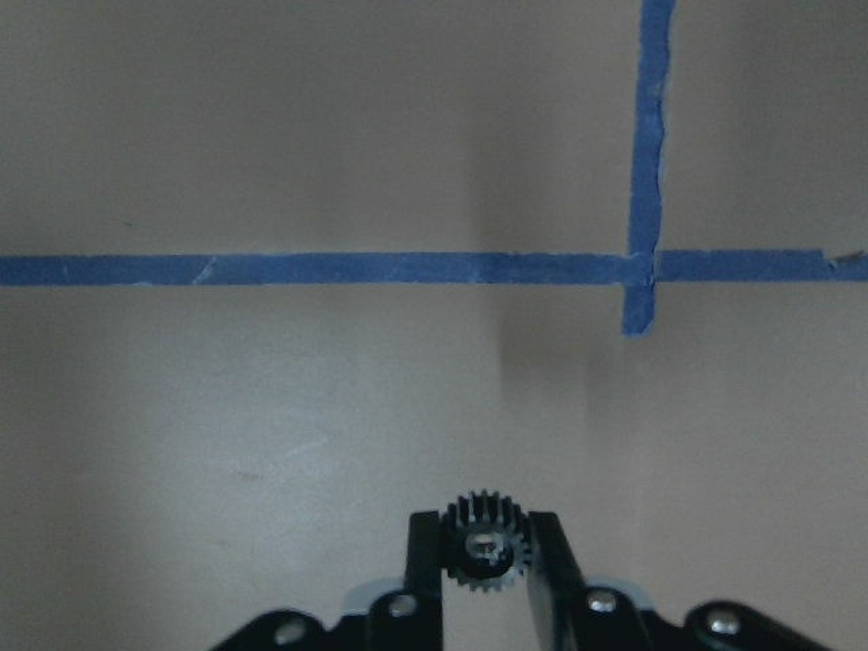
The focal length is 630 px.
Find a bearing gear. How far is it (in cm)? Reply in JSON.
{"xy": [486, 532], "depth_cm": 15.5}
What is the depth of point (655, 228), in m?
0.20
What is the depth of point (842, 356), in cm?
20.0
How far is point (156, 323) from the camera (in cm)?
21.2
